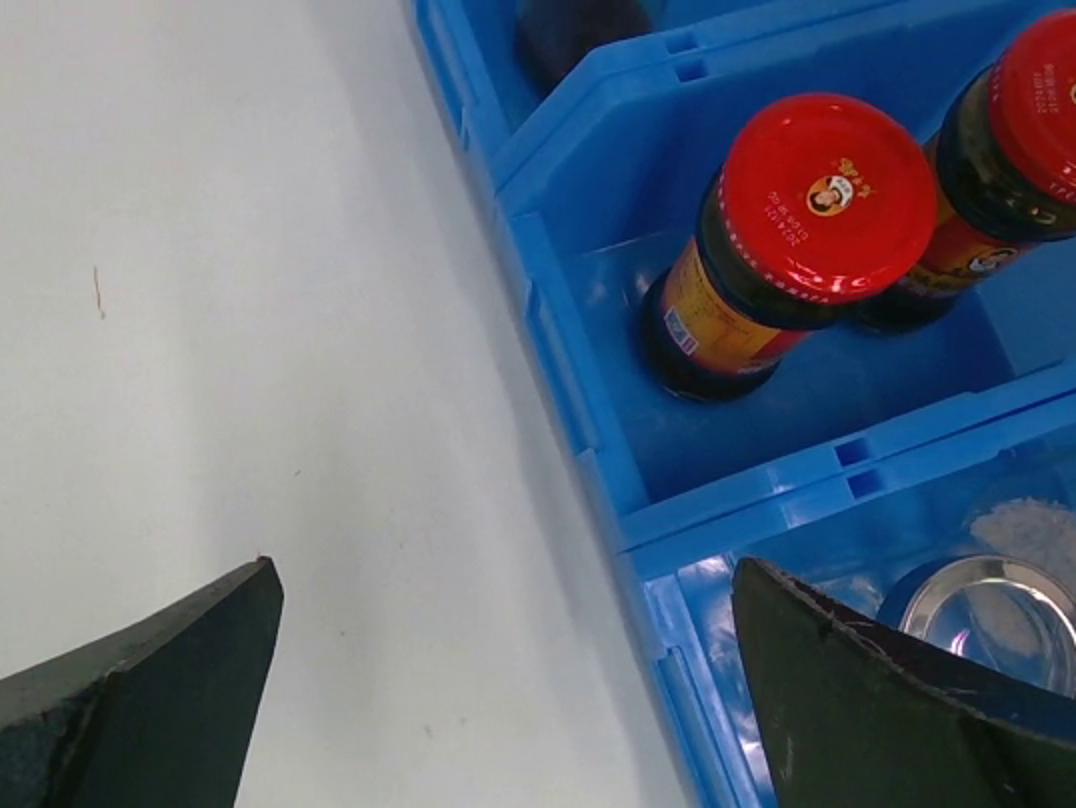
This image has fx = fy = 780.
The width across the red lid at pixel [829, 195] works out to 6.4 cm.
